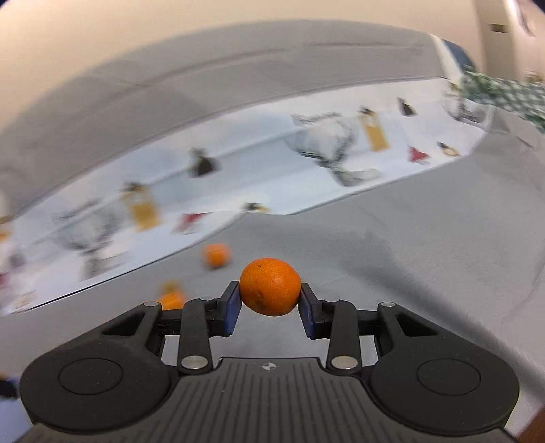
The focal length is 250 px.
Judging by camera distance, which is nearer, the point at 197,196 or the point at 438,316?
the point at 438,316

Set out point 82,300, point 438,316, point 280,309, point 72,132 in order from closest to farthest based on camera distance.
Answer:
point 280,309 → point 438,316 → point 82,300 → point 72,132

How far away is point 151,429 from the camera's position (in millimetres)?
33

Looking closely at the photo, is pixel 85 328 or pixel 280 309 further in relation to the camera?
pixel 85 328

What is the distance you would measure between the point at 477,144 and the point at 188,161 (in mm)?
850

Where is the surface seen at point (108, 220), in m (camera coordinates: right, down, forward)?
(-0.366, -0.019, 0.494)

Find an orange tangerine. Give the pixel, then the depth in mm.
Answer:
[270,286], 121 mm

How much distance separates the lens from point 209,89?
0.48 meters

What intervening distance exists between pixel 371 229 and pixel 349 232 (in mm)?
50

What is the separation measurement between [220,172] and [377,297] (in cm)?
40.5

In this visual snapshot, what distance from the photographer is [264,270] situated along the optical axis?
12.6 centimetres

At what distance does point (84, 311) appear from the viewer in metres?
0.34

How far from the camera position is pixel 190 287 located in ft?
1.17

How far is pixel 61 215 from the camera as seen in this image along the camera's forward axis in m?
0.45

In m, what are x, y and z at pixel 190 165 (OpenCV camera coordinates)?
(-0.170, -0.134, 0.515)

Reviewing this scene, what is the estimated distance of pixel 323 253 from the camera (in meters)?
0.36

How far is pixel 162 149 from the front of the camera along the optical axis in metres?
0.49

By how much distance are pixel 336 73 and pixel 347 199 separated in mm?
343
